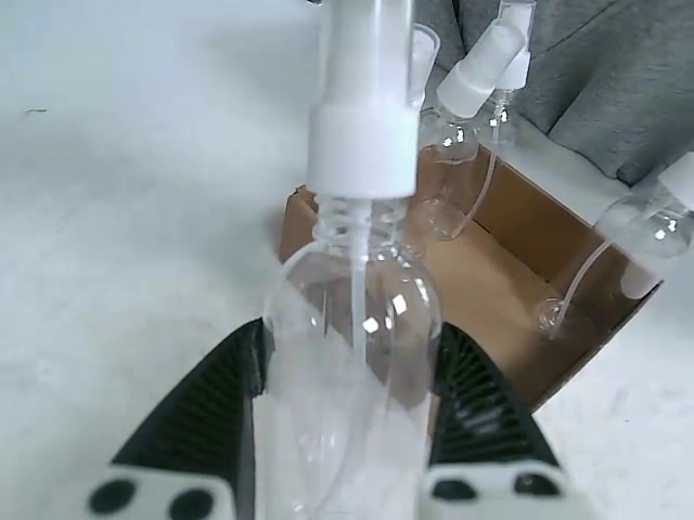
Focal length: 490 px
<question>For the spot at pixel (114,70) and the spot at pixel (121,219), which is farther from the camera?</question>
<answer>the spot at pixel (114,70)</answer>
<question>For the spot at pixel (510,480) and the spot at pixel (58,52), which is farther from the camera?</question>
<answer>the spot at pixel (58,52)</answer>
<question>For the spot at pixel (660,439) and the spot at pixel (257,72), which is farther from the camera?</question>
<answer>the spot at pixel (257,72)</answer>
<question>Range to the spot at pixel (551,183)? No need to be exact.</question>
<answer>42 centimeters</answer>
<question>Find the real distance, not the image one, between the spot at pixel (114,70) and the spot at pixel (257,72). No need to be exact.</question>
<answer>12 centimeters</answer>
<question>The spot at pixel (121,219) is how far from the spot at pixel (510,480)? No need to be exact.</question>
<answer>28 centimeters</answer>
